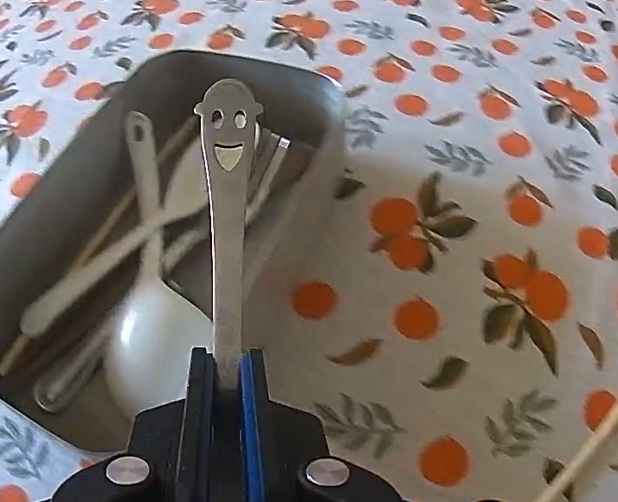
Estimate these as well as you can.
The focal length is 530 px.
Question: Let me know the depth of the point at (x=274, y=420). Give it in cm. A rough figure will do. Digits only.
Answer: 10

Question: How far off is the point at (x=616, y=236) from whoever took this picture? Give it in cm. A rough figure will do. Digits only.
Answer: 26

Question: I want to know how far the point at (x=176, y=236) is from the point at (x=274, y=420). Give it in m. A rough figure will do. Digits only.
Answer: 0.18

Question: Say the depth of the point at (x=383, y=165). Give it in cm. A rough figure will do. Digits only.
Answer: 30

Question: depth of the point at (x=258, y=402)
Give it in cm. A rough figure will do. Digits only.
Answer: 10

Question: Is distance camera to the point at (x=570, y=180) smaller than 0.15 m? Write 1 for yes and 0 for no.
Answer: 0

